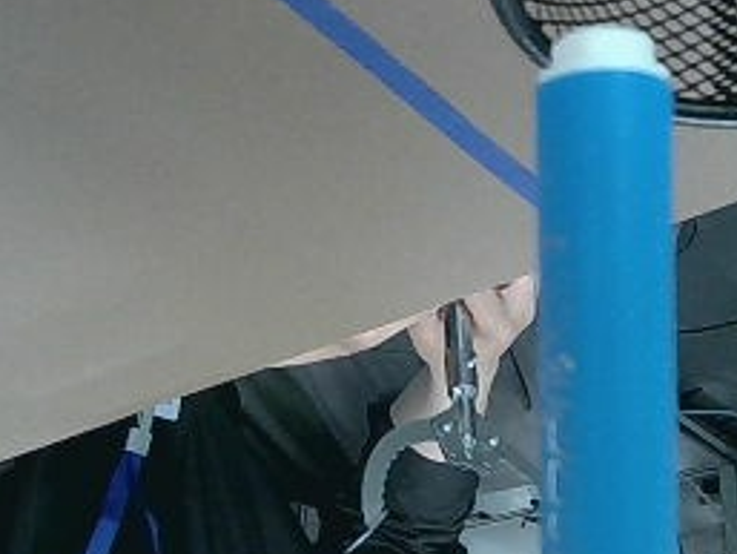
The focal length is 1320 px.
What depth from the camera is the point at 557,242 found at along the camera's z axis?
0.419 ft

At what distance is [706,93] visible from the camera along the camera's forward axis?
0.237 m

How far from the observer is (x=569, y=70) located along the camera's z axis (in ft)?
0.417

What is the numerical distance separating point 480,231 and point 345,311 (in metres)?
0.078

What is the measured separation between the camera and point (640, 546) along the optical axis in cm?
12.5

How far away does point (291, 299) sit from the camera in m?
0.500

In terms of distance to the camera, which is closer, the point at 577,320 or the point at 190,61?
the point at 577,320

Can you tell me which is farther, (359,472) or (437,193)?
(359,472)

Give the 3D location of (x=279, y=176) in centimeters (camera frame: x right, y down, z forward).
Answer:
(-2.8, -3.2, 43.1)

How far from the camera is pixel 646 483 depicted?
125mm

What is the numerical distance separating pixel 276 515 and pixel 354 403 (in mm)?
131

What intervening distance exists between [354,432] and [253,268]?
0.719 metres

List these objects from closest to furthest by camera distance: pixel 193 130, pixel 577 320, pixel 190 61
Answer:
pixel 577 320, pixel 190 61, pixel 193 130

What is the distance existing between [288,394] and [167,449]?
0.139 m

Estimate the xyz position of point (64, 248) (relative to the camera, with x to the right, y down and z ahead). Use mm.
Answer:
(-107, -10, 480)

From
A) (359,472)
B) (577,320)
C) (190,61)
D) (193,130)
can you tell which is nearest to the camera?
(577,320)

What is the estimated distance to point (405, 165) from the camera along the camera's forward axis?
42.0 cm

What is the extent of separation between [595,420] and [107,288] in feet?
1.298

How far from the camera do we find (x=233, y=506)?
1.073 metres

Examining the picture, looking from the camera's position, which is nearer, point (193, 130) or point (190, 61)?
point (190, 61)

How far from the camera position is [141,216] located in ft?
1.502

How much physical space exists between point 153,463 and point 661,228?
981mm

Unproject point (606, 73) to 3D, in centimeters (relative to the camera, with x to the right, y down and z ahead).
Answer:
(2.3, -2.0, 12.6)
